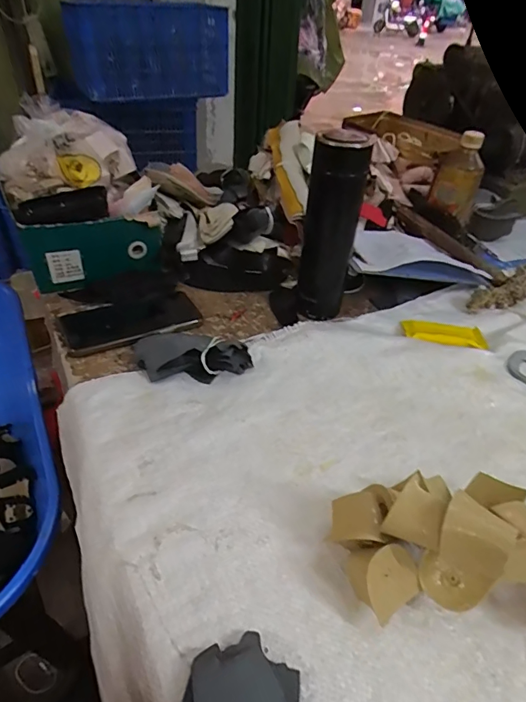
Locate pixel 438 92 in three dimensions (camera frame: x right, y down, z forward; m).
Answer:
(0.354, -0.523, 0.879)

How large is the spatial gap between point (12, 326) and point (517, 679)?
814mm

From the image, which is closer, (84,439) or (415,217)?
(84,439)

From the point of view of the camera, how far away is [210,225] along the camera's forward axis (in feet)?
2.310

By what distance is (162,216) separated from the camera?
0.694 meters

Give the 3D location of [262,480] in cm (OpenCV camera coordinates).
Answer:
(-0.1, 11.6, 39.1)

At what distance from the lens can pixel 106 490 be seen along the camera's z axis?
0.367m

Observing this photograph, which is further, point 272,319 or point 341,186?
point 272,319

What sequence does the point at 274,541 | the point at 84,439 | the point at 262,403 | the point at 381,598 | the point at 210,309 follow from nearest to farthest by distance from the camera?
the point at 381,598, the point at 274,541, the point at 84,439, the point at 262,403, the point at 210,309

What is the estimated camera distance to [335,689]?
0.923 feet

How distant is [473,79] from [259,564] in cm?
97.1

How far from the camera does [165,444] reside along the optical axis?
41.2 centimetres

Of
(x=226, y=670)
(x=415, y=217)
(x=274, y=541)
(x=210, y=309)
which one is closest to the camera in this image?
(x=226, y=670)

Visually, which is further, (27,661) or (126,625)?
(27,661)

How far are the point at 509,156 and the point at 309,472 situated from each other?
31.04 inches

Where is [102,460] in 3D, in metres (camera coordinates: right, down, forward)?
(-0.145, 0.099, 0.392)

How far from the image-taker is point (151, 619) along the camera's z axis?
30.1cm

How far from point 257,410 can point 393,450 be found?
0.469 ft

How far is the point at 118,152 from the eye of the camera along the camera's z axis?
0.667 m

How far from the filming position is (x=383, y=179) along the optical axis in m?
0.775

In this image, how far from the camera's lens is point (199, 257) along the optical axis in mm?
650

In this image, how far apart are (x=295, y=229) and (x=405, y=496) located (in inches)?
19.61

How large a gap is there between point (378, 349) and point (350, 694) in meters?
0.351
